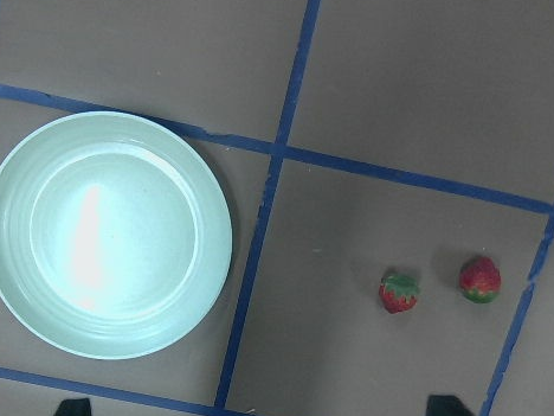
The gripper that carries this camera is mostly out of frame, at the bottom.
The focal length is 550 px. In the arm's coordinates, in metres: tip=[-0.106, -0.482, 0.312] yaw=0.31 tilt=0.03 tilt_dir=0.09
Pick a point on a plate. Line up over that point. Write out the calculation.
Plate: at (107, 228)
Spot straight below the gripper: (229, 246)
Error right in the picture ~ -0.099 m
Error up in the picture ~ 0.014 m
Picture right, in the arm's axes = (cos(yaw), sin(yaw)) = (cos(0.31), sin(0.31)) = (0.952, 0.305)
Picture up, in the arm's axes = (-sin(yaw), cos(yaw)) = (-0.305, 0.952)
Move = error right * picture right + error up * picture up = -0.099 * (0.952, 0.305) + 0.014 * (-0.305, 0.952) = (-0.099, -0.017) m
New position = tip + move = (-0.106, -0.482) + (-0.099, -0.017) = (-0.205, -0.499) m
Length of the move = sqrt((-0.099)**2 + (-0.017)**2) = 0.100 m
Lined up to begin with (within 0.02 m)? 0.100 >= 0.02, so no
